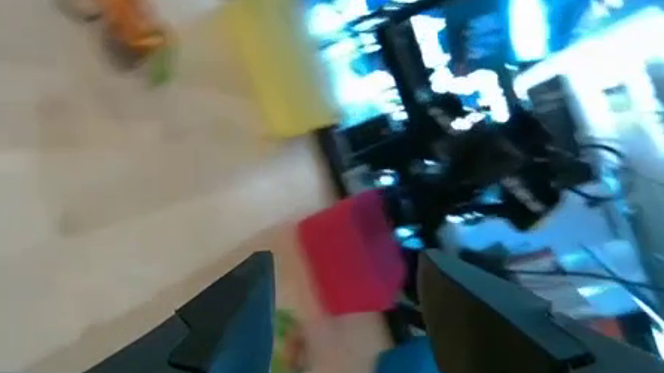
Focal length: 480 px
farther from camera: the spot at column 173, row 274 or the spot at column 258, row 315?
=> the spot at column 173, row 274
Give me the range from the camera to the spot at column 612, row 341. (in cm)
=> 6.8 centimeters
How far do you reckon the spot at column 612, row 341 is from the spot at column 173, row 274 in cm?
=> 27.1 centimeters
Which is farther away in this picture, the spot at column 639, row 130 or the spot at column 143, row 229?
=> the spot at column 639, row 130
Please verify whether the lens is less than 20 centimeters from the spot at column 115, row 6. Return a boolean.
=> false
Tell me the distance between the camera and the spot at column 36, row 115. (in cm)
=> 23.8 centimeters
